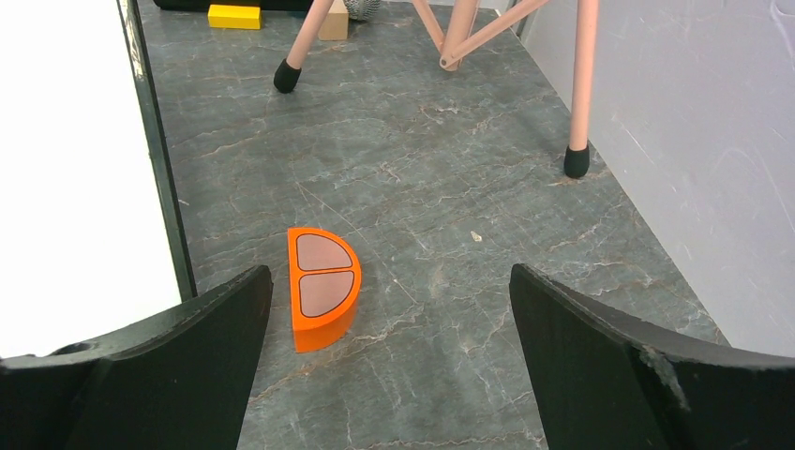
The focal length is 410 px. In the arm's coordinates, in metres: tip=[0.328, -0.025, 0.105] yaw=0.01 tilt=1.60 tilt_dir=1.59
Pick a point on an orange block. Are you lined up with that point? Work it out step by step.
Orange block: at (323, 262)
Spot straight below the gripper: (368, 370)
Offset right in the picture: about -0.031 m
Offset up in the picture: about 0.046 m
Picture right, in the arm's axes = (cos(yaw), sin(yaw)) = (cos(0.01), sin(0.01)) = (1.000, 0.010)
Picture up, in the arm's axes = (-sin(yaw), cos(yaw)) = (-0.010, 1.000)
Move = offset right * picture right + offset up * picture up = -0.031 * (1.000, 0.010) + 0.046 * (-0.010, 1.000) = (-0.031, 0.046) m
New position = tip + move = (0.328, -0.025) + (-0.031, 0.046) = (0.297, 0.021) m
Distance to move = sqrt((-0.031)^2 + 0.046^2) = 0.055 m
Lined up (within 0.02 m)? 0.055 >= 0.02, so no
